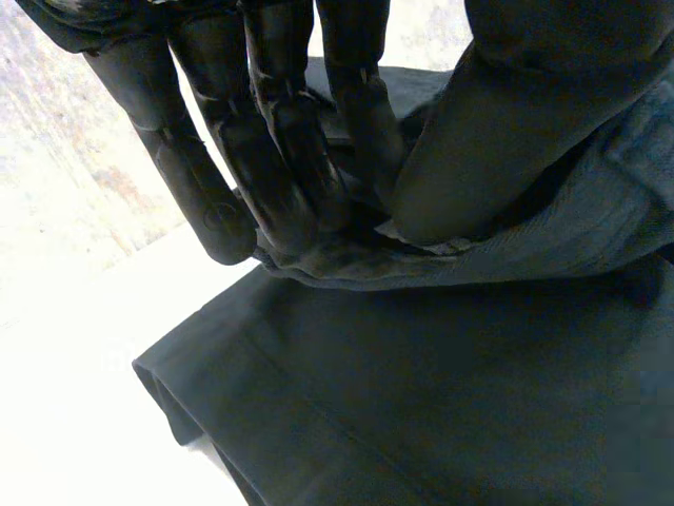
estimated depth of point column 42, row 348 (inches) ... 16.5
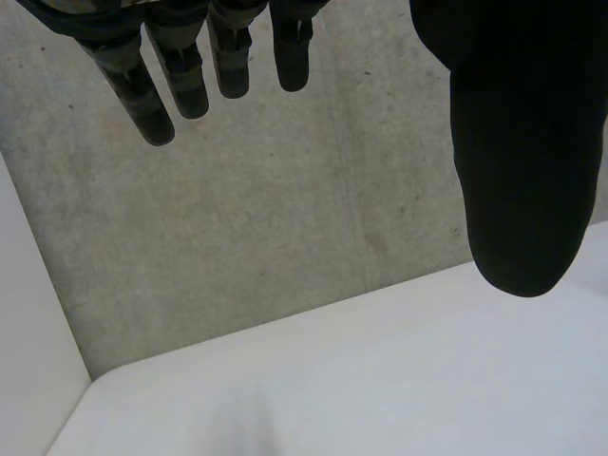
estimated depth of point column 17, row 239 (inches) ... 23.4
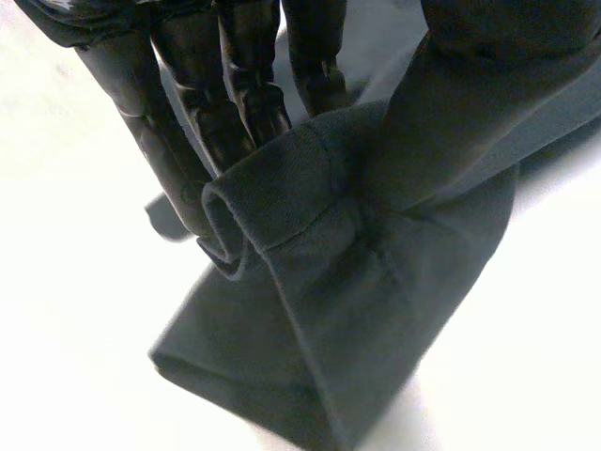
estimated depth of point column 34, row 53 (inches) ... 20.6
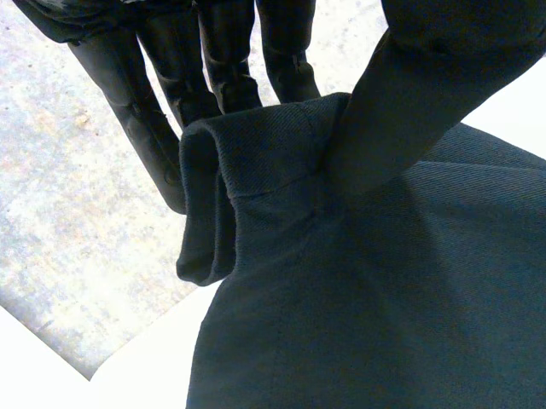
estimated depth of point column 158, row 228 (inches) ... 27.3
